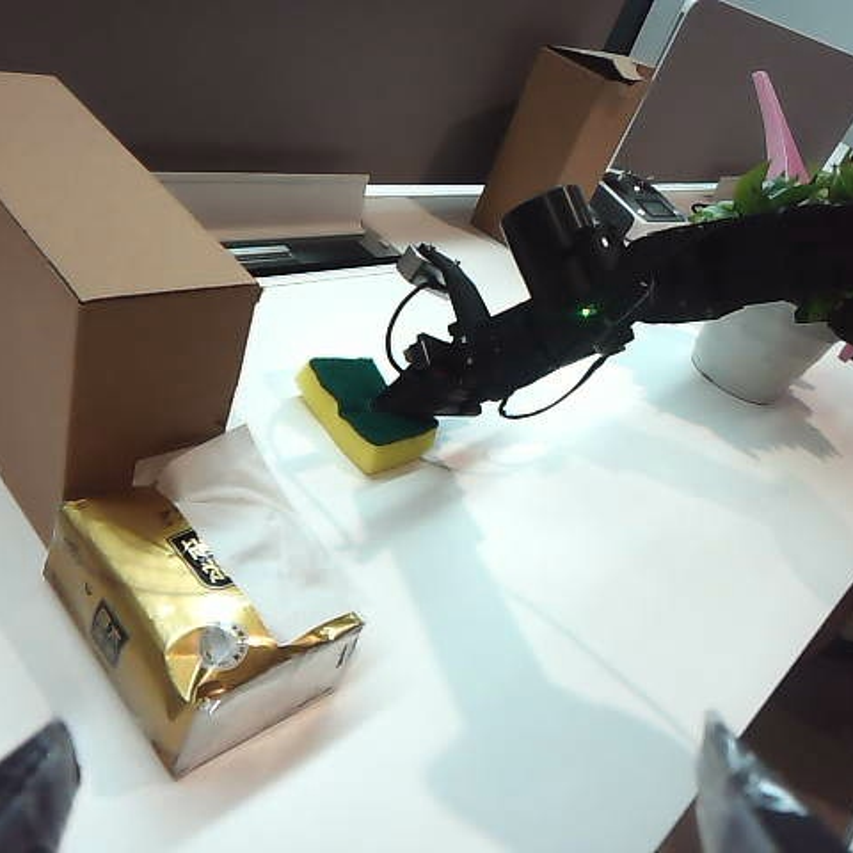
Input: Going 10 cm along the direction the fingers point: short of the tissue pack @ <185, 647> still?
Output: Yes.
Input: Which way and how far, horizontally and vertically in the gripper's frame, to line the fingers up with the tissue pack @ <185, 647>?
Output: Left: 0.119 m, down: 0.186 m.
